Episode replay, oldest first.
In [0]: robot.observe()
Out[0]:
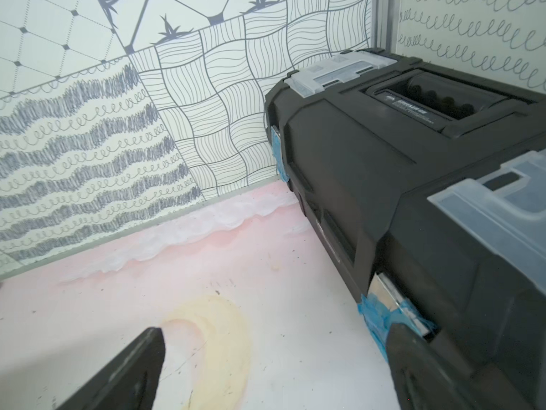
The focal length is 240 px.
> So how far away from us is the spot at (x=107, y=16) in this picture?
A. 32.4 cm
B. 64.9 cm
A. 32.4 cm
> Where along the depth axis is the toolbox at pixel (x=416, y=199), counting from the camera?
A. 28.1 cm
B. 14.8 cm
B. 14.8 cm
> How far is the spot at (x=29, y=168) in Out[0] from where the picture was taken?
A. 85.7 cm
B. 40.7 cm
B. 40.7 cm
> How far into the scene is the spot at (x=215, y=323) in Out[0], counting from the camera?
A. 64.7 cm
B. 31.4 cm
B. 31.4 cm
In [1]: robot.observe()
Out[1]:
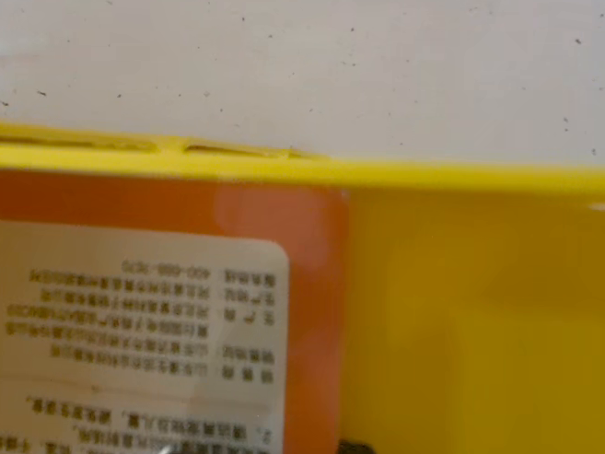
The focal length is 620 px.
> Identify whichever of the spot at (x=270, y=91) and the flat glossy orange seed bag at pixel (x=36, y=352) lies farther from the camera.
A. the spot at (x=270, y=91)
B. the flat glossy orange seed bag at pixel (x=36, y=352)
A. the spot at (x=270, y=91)
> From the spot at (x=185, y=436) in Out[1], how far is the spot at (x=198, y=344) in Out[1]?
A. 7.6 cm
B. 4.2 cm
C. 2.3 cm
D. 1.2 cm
D. 1.2 cm
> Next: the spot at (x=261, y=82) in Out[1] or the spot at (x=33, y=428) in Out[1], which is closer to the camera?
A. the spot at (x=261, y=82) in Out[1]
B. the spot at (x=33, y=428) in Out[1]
B. the spot at (x=33, y=428) in Out[1]
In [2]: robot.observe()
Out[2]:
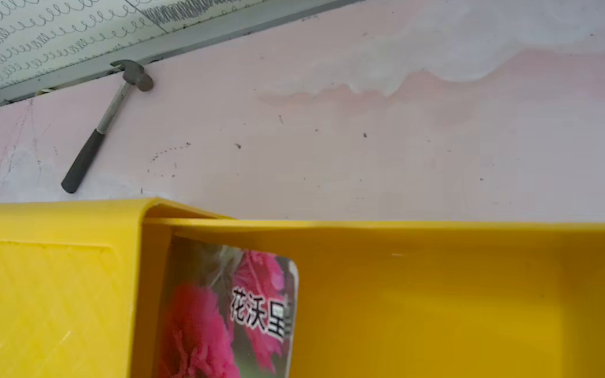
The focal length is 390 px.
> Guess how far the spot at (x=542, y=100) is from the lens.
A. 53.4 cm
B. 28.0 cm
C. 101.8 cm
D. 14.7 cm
B. 28.0 cm
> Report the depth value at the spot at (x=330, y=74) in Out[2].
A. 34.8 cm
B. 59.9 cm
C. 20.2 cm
A. 34.8 cm
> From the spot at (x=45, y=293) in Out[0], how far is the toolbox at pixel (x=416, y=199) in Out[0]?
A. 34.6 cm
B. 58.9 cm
B. 58.9 cm
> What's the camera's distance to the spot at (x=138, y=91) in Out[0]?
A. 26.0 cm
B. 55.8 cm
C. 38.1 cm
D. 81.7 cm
C. 38.1 cm
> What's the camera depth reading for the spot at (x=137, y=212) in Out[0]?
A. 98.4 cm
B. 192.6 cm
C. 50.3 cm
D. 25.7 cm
C. 50.3 cm
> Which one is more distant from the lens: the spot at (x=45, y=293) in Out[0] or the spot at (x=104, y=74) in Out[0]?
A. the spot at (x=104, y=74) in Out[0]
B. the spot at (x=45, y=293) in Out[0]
B. the spot at (x=45, y=293) in Out[0]
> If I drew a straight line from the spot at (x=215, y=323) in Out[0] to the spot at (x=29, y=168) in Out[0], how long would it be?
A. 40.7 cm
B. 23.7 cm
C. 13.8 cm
A. 40.7 cm
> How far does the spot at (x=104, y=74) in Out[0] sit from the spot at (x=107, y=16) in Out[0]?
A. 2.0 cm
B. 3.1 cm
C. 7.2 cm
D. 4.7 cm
C. 7.2 cm
